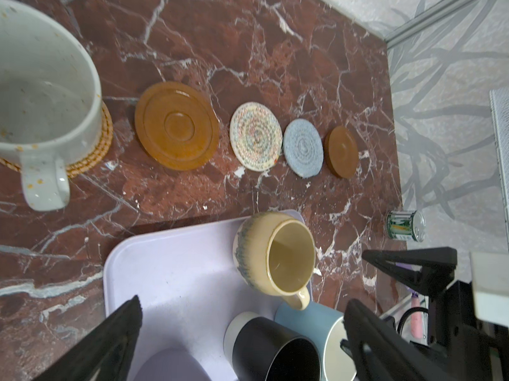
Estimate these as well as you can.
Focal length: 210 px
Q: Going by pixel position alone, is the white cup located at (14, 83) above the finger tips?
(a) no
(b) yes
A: (b)
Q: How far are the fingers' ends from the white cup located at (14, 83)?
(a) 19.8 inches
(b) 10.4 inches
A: (b)
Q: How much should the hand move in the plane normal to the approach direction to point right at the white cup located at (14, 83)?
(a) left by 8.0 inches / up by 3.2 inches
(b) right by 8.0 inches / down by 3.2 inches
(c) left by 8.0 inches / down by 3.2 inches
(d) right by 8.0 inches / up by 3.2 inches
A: (a)
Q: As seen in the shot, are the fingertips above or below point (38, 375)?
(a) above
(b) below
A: (a)
